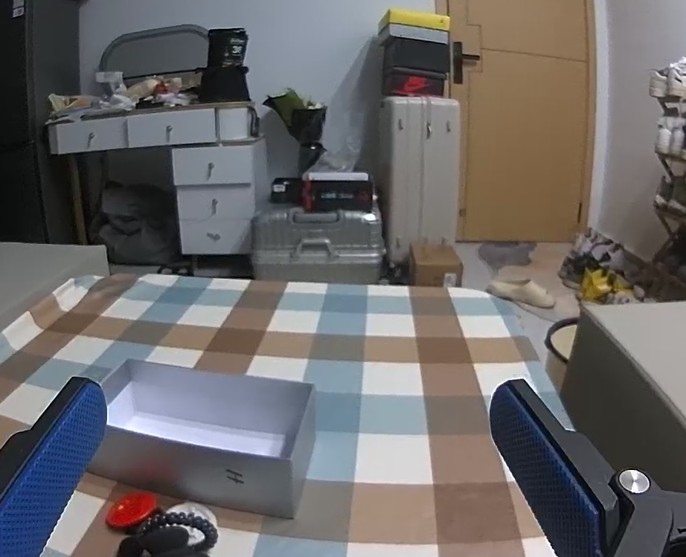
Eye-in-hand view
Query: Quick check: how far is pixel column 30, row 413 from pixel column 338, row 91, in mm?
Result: Roughly 2002 mm.
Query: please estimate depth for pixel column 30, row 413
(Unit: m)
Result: Roughly 0.376 m.
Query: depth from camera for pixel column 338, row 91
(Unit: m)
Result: Roughly 2.061 m.
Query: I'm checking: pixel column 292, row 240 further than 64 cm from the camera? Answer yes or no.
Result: Yes.
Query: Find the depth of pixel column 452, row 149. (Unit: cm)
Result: Roughly 168.1 cm.
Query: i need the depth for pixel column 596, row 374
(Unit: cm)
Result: Roughly 47.5 cm.
